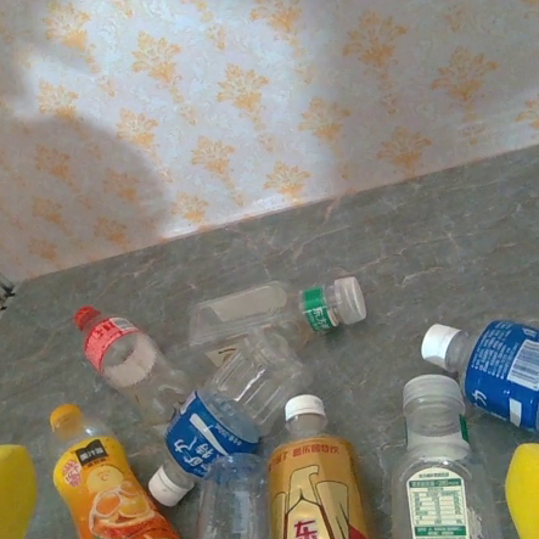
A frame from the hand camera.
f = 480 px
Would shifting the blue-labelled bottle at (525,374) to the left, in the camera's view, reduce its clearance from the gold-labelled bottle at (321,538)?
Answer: Yes.
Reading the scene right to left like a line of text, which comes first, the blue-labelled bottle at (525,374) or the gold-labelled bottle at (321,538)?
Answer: The blue-labelled bottle.
